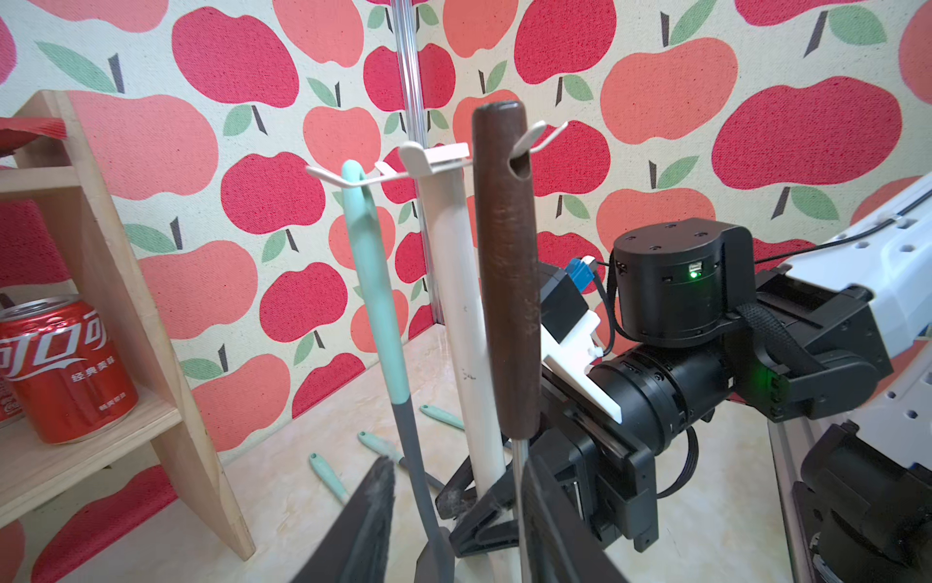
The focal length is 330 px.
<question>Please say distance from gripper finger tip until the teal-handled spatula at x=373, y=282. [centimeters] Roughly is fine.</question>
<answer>8</answer>
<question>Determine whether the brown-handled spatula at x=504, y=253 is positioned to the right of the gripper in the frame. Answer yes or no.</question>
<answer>yes</answer>
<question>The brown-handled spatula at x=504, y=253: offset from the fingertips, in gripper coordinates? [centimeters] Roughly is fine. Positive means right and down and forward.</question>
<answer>[1, -5, 3]</answer>
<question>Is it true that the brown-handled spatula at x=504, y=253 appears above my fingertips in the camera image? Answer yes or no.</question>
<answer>yes</answer>
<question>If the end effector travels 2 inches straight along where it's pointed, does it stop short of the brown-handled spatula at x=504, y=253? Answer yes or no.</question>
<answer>no</answer>
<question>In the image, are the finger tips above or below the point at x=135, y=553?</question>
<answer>above</answer>
